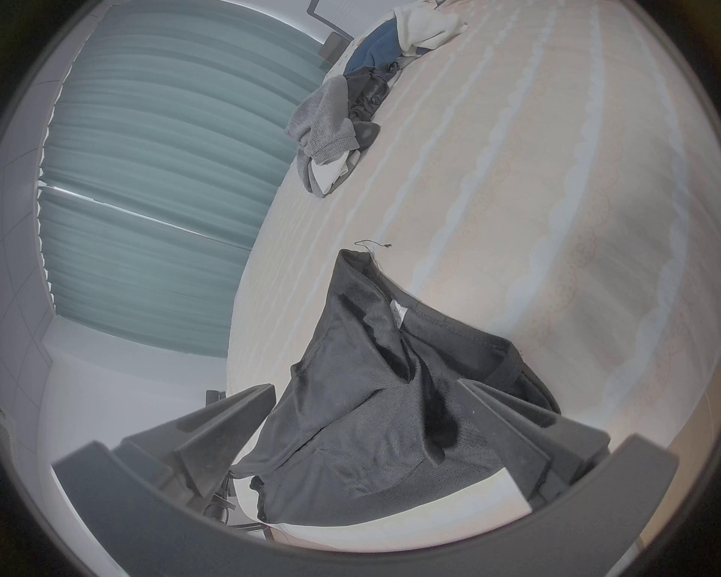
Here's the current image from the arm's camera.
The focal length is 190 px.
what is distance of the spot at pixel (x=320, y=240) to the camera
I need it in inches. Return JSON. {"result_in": 12.9}
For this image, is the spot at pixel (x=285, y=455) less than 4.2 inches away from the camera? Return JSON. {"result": false}
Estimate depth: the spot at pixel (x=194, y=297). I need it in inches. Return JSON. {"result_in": 61.1}
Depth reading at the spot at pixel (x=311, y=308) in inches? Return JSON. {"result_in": 11.5}
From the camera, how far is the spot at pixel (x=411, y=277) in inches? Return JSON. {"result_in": 6.6}
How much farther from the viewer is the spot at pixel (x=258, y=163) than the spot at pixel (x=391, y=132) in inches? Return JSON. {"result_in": 36.3}
